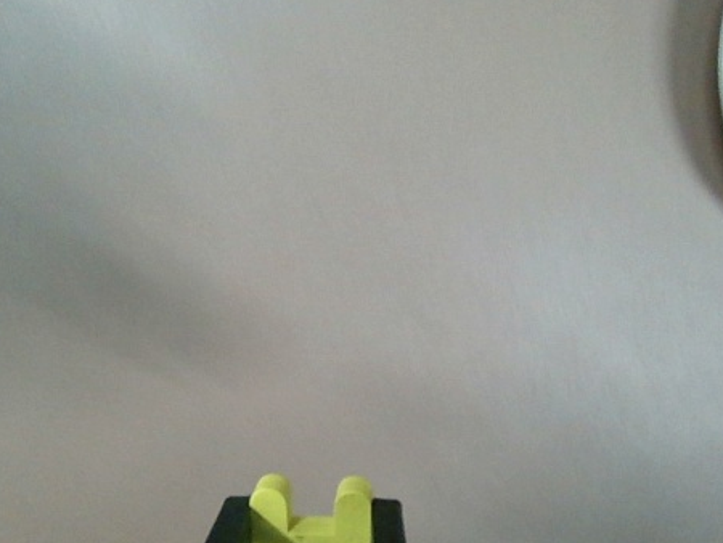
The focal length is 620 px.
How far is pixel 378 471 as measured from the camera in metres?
0.30

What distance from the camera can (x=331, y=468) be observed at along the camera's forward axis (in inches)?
11.80

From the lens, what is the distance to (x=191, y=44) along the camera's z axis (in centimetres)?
27.8

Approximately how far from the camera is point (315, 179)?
286 millimetres

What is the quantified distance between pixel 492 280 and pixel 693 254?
9.7 cm

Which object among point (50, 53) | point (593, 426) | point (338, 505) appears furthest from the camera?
point (593, 426)

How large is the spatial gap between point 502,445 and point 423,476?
1.64 inches

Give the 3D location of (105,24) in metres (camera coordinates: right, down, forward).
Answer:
(-0.111, -0.107, 0.275)

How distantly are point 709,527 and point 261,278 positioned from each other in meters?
0.26

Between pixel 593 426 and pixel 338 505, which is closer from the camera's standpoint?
pixel 338 505

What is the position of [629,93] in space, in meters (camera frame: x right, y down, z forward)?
(0.121, -0.080, 0.290)

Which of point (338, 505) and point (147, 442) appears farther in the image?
point (147, 442)

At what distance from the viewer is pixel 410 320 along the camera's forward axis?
0.967 feet

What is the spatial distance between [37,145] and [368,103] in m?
0.15

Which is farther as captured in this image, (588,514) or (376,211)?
(588,514)

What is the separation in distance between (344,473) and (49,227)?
0.18 meters

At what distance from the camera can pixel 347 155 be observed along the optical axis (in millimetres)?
286

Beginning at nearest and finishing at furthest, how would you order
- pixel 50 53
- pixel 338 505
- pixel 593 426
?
pixel 338 505, pixel 50 53, pixel 593 426

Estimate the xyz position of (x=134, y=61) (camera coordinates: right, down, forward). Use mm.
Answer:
(-100, -91, 277)

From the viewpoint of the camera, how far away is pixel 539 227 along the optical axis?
293 millimetres

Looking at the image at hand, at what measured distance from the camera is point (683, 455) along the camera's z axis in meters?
0.31

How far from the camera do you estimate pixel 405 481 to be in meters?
0.30

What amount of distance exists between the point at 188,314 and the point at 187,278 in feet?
0.05
